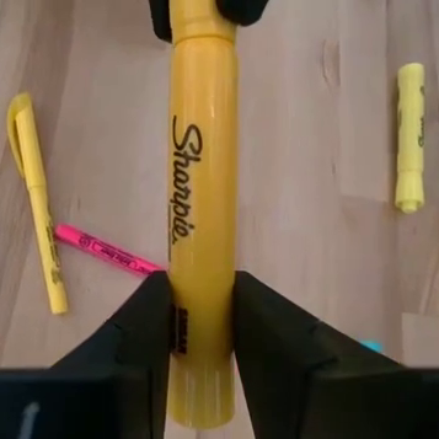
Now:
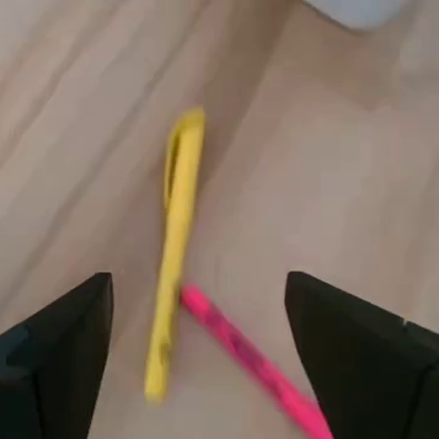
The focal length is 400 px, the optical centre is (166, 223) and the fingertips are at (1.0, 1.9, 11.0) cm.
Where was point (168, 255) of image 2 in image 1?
[36, 211]
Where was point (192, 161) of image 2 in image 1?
[31, 136]
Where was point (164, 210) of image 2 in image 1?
[22, 180]
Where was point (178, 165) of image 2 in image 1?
[22, 142]
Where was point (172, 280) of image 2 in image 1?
[45, 227]
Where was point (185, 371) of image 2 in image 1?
[73, 281]
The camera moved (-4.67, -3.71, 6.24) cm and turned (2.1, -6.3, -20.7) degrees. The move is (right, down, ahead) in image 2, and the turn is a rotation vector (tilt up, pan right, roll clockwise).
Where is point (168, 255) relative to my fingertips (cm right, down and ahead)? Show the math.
Match in image 1: (36, 211)
Lens distortion: small
Corrected for the turn = (36, 211) rotated by (-2.1, 6.3, 20.7) degrees = (92, 189)
Parallax in x = 92 - 168 = -76 px
Pixels from centre = 92 - 166 = -74 px
Depth = (focal length * move right - pixels from centre * move ahead) / parallax = (400 * (-4.67) - (-74) * 6.24) / (-76) = (-1868 - (-461.76)) / (-76) = -1406.24 / (-76) = 18.5 cm
Right of the camera = (x - centre x) * depth / focal length = (168 - 166) * 18.5 / 400 = 0.1 cm
Down from the camera = (y - centre y) * depth / focal length = (255 - 223) * 18.5 / 400 = 1.5 cm
Offset = (right, down, depth) - fingertips = (0.1, 1.5, 18.5) - (1.0, 1.9, 11.0) = (-0.9, -0.4, 7.5) cm
Between the fingers? no
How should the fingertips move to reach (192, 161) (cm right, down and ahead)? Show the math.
Match in image 1: (31, 136)
Lens distortion: small
Corrected for the turn = (31, 136) rotated by (-2.1, 6.3, 20.7) degrees = (114, 120)
Parallax in x = 114 - 192 = -78 px
Pixels from centre = 114 - 166 = -52 px
Depth = (focal length * move right - pixels from centre * move ahead) / parallax = (400 * (-4.67) - (-52) * 6.24) / (-78) = (-1868 - (-324.48)) / (-78) = -1543.52 / (-78) = 19.8 cm
Right of the camera = (x - centre x) * depth / focal length = (192 - 166) * 19.8 / 400 = 1.3 cm
Down from the camera = (y - centre y) * depth / focal length = (161 - 223) * 19.8 / 400 = -3.1 cm
Offset = (right, down, depth) - fingertips = (1.3, -3.1, 19.8) - (1.0, 1.9, 11.0) = (0.3, -5.0, 8.8) cm
Between the fingers? no
